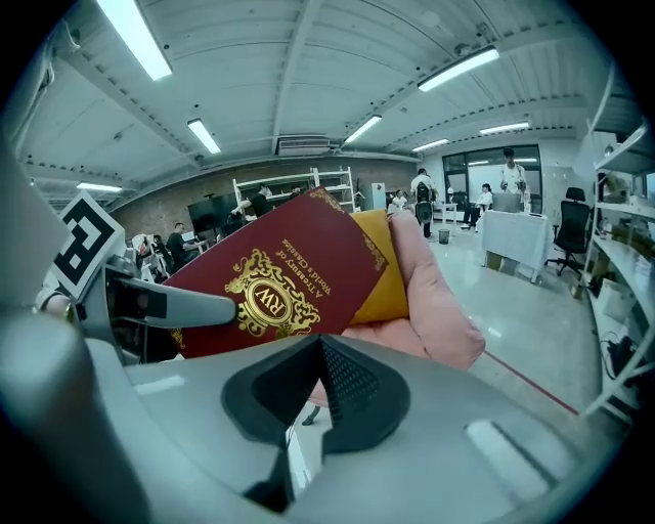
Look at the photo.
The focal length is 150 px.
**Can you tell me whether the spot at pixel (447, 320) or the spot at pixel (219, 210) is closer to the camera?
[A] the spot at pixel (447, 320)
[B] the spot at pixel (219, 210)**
A

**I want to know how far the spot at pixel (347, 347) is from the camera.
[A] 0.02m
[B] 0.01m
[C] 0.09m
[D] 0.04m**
C

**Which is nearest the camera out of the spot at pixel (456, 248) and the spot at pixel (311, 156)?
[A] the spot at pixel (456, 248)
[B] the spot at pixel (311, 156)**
A

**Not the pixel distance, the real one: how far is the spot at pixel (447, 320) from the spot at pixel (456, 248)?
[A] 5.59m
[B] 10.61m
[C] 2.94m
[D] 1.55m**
C

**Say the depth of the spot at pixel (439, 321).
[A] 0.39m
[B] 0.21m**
A

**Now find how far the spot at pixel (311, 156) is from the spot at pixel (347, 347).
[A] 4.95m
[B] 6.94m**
A

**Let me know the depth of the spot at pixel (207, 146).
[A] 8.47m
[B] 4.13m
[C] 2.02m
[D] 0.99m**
C

